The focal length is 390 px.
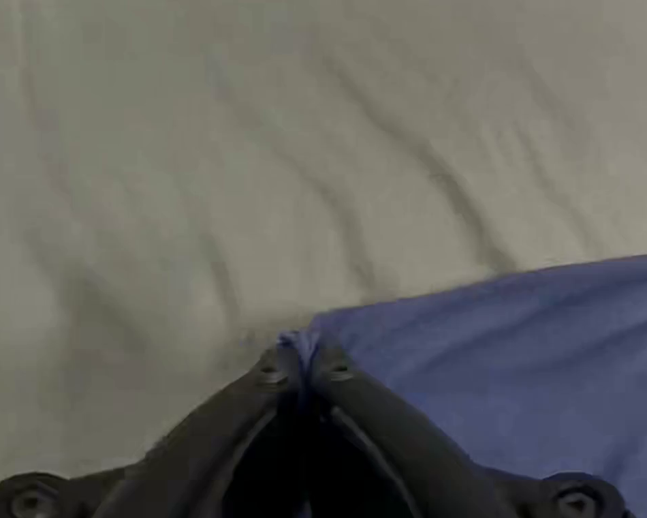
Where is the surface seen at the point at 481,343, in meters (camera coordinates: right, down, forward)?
(0.072, 0.041, 0.171)

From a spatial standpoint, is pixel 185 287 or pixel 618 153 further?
pixel 618 153

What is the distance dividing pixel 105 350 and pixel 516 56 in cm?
30.4

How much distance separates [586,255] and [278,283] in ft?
0.578

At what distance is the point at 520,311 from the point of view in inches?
6.90

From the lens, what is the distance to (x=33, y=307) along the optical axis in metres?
0.153

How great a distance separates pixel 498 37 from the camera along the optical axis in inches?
8.91

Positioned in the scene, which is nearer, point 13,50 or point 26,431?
point 26,431

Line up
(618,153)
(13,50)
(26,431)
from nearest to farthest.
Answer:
(26,431)
(13,50)
(618,153)

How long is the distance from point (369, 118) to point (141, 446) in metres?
0.197

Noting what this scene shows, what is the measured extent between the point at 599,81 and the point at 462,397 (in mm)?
254

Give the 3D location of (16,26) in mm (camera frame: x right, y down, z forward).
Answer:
(-221, -153, 181)

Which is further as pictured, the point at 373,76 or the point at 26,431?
the point at 373,76

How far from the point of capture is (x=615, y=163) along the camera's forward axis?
21.6 cm

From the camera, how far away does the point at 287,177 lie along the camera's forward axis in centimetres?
18.4

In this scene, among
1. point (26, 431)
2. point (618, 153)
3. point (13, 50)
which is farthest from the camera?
point (618, 153)

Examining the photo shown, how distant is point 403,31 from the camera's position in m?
0.215

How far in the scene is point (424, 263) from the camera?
185mm

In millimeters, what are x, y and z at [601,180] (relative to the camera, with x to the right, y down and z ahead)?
(183, -42, 211)

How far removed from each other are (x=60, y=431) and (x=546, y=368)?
232mm

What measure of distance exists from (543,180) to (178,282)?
8.11 inches

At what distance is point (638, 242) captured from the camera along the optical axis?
20.6cm

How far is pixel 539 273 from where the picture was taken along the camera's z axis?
0.607 feet
